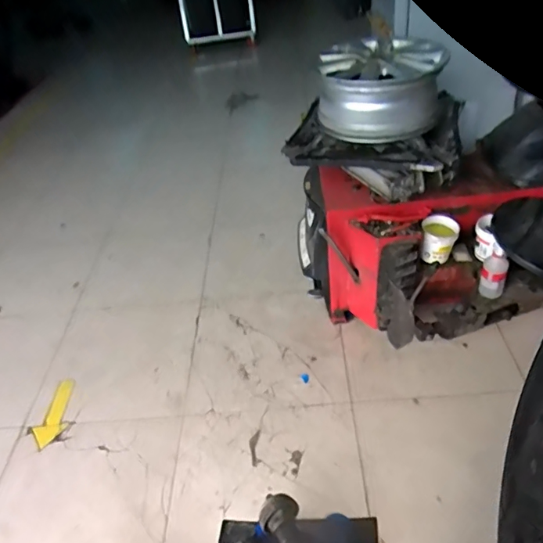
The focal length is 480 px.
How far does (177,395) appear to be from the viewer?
1.780 metres

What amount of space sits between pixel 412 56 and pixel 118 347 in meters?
1.668

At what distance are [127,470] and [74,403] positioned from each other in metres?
0.394

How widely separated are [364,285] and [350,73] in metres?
0.739

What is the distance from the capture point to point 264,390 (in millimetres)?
1784

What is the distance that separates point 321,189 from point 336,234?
19.3cm

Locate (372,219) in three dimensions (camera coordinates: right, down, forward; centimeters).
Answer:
(34.3, -17.6, 161.4)

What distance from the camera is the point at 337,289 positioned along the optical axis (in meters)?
1.898

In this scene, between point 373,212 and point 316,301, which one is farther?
point 316,301

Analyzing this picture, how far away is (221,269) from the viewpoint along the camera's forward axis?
234.4 cm

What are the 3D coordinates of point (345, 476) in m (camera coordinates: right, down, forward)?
(0.231, 0.643, 1.491)

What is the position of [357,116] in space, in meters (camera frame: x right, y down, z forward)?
(0.265, -0.473, 1.460)

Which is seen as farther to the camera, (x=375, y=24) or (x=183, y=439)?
(x=375, y=24)

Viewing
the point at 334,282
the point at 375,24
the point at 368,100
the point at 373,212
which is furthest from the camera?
the point at 375,24

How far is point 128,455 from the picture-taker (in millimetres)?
1653

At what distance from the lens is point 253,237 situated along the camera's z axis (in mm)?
2428

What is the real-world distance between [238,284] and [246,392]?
606 millimetres

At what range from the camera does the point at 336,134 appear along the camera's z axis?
151.8 cm

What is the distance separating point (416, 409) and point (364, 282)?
0.474 meters

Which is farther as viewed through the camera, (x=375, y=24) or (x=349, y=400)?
(x=375, y=24)

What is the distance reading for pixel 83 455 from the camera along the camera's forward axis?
1.649m

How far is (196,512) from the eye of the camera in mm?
1489

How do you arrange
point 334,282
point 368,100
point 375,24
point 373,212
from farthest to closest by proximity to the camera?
point 375,24 → point 334,282 → point 373,212 → point 368,100
